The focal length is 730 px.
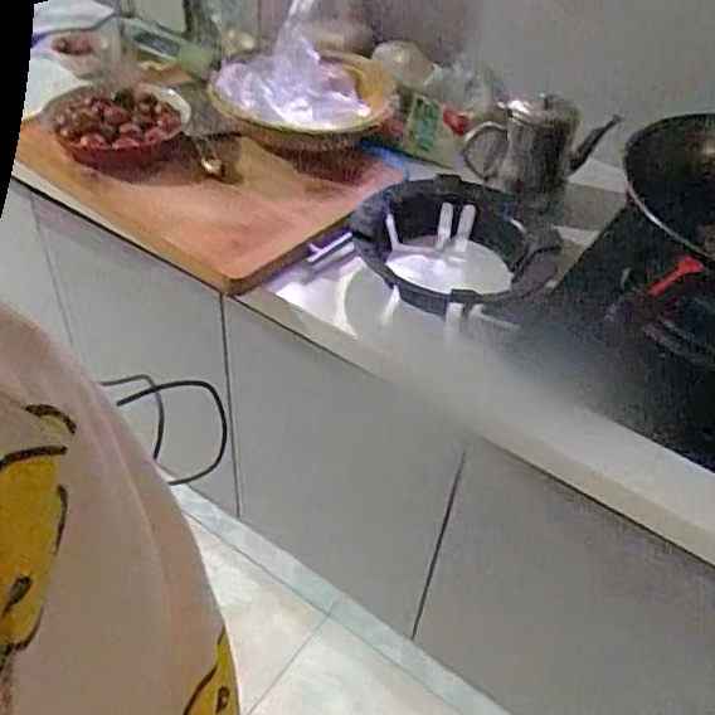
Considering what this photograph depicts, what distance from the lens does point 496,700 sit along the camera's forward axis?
1.25m

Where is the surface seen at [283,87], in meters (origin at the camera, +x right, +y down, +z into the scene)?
(-0.103, -0.376, 1.020)

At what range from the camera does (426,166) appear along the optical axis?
1065 millimetres

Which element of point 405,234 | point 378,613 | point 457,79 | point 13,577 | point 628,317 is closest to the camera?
point 13,577

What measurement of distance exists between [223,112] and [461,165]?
0.33m

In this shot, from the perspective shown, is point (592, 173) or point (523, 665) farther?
point (523, 665)

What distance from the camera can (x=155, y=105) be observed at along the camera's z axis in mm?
1027

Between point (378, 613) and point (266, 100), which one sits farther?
point (378, 613)

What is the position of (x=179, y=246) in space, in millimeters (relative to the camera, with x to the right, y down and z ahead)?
(-215, -134, 883)

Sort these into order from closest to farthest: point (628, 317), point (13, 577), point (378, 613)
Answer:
1. point (13, 577)
2. point (628, 317)
3. point (378, 613)

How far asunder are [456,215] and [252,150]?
0.29 m

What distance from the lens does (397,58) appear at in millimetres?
1144

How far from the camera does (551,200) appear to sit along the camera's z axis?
3.299 ft

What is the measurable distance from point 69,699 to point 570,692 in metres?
1.09

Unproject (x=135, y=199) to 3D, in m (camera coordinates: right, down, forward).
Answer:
(-0.283, -0.201, 0.933)

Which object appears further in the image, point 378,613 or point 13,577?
point 378,613

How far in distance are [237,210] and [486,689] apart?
0.91 meters

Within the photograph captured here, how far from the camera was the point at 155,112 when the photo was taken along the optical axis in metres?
1.02

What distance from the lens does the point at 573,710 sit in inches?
46.98

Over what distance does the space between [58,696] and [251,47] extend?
40.34 inches

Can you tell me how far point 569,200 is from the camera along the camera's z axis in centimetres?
100.3

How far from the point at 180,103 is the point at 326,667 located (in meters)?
0.96

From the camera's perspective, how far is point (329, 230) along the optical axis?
0.87 metres
